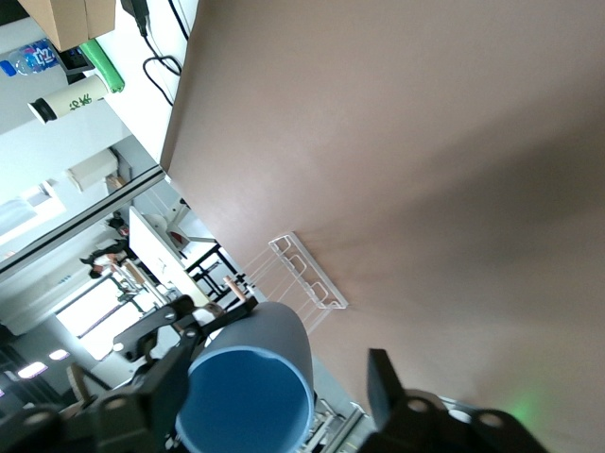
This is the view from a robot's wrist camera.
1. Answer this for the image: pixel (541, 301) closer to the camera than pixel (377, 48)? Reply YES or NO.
NO.
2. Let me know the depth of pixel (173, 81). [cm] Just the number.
79.7
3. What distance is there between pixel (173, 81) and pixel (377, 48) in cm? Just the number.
54.8
